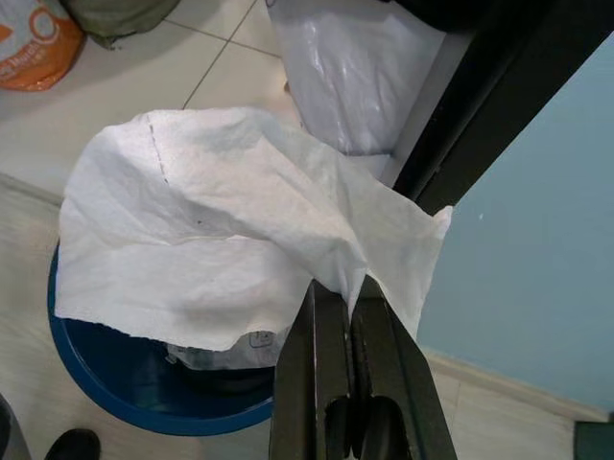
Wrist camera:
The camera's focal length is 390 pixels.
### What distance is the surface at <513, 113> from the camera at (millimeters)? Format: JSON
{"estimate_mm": 180}

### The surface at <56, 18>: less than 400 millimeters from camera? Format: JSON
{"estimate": false}

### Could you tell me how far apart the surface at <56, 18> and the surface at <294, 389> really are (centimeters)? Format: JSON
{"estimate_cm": 97}

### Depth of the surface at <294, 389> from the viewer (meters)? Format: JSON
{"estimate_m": 0.07}

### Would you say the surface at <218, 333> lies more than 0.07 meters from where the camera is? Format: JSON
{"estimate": true}

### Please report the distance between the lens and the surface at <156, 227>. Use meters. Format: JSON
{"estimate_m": 0.13}

